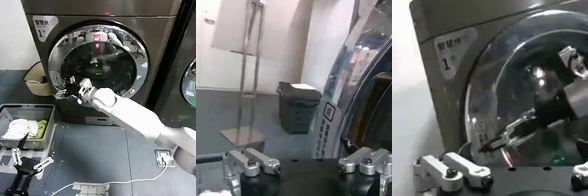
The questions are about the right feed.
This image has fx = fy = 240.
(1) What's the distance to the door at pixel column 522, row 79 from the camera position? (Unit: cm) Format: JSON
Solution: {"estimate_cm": 67.2}
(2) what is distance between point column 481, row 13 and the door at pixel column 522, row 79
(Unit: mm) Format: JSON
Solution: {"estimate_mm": 216}
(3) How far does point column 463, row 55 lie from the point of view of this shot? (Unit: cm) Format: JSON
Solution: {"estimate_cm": 65.5}
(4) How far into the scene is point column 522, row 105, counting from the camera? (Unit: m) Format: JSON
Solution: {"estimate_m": 0.671}
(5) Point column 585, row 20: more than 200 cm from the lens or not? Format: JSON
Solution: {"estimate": false}
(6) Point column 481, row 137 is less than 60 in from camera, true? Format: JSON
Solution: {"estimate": true}
